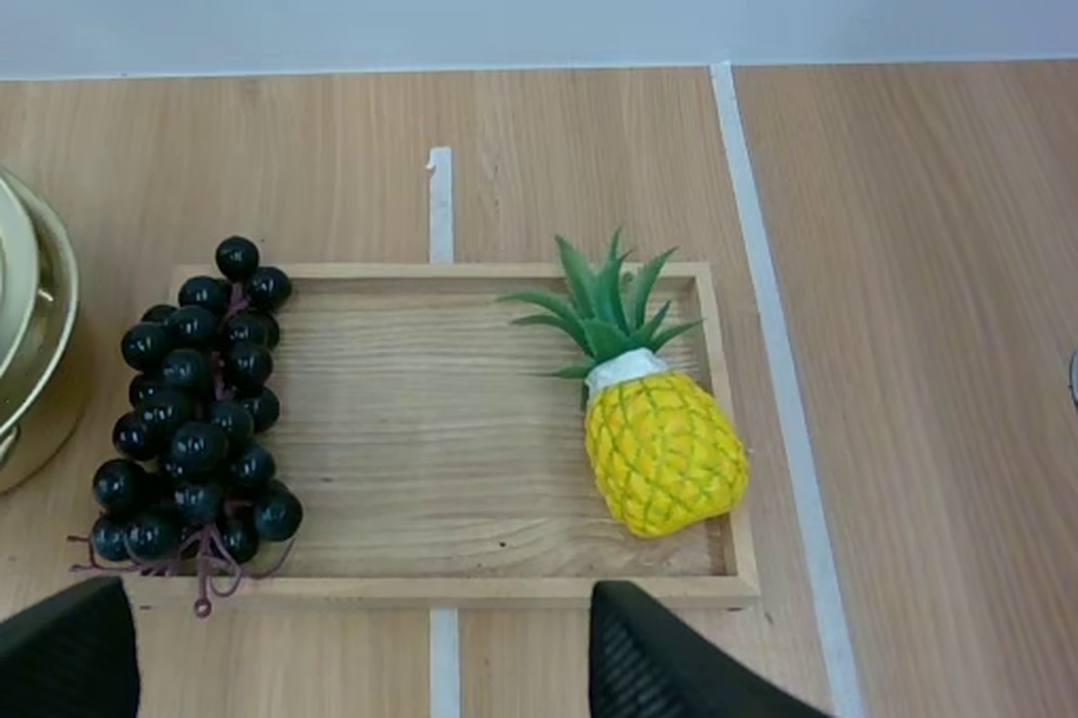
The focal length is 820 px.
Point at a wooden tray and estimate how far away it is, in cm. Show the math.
Location: (428, 450)
Opposite edges: (493, 267), (493, 606)
Size in pixels = 606 − 267 = 339 px
Actual size ≈ 15.9 cm
Depth = focal length × actual size ÷ size in pixels = 820 × 15.9 ÷ 339 = 38.5 cm
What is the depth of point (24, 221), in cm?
34.7
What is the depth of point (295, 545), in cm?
35.7
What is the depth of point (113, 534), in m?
0.32
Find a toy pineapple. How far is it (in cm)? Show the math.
Location: (668, 454)
Opposite edges: (574, 249), (709, 515)
Size in pixels = √((709 − 574)² + (515 − 249)²) = 298 px
Actual size ≈ 12.4 cm
Depth = focal length × actual size ÷ size in pixels = 820 × 12.4 ÷ 298 = 34.1 cm
